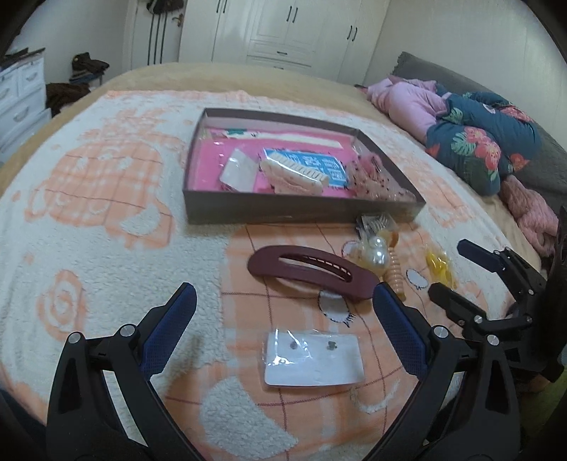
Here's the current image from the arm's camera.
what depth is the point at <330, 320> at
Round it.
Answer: approx. 15 centimetres
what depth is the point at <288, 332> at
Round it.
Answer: approx. 14 centimetres
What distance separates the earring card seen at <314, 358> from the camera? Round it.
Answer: approx. 12 centimetres
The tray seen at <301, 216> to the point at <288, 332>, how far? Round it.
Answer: approx. 12 centimetres
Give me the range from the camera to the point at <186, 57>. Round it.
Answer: approx. 175 centimetres
